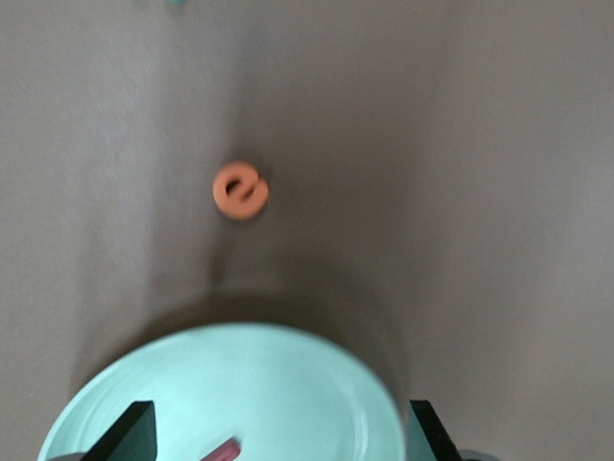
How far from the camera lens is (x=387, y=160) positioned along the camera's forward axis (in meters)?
0.228

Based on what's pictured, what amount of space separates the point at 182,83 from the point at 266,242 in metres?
0.087

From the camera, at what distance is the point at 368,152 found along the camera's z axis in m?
0.225

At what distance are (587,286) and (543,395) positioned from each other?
0.262ft

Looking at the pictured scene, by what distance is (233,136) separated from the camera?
0.693ft

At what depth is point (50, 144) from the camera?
0.197m

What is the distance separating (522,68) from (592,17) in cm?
4.7

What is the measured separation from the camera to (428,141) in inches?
9.03

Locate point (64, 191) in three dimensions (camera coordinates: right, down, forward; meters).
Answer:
(-0.115, -0.018, 0.202)

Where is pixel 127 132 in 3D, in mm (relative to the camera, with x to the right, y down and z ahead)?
(-84, -46, 202)

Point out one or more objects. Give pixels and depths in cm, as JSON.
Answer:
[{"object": "green plate", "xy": [286, 376], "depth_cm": 23.4}]

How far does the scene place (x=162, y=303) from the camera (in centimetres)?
22.2

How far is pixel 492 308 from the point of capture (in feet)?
0.852

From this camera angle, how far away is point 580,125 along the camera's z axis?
24.4 cm

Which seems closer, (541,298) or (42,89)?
(42,89)

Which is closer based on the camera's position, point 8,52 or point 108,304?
point 8,52

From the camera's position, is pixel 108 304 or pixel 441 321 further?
pixel 441 321

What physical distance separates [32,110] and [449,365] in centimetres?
26.4
